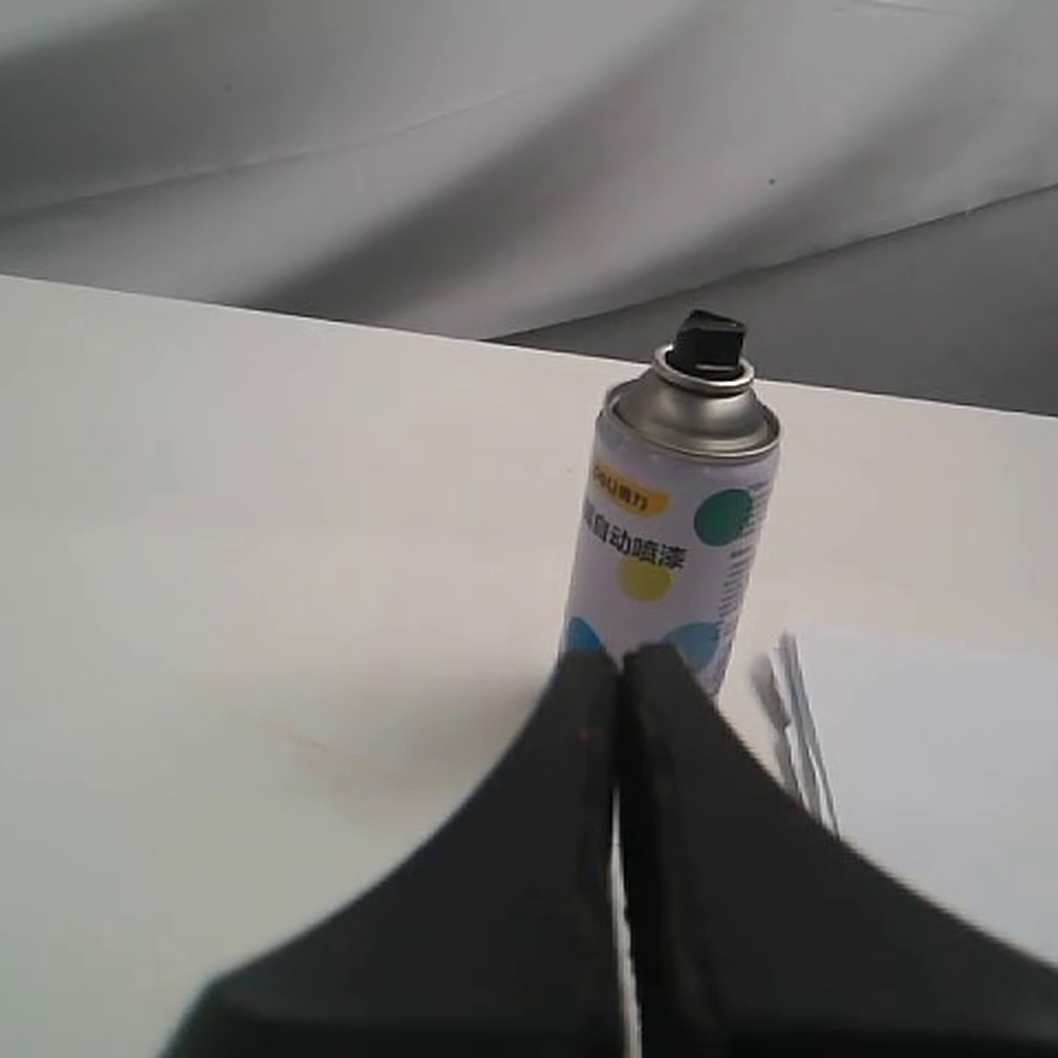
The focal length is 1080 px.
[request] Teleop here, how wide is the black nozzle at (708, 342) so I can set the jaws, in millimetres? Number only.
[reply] 20
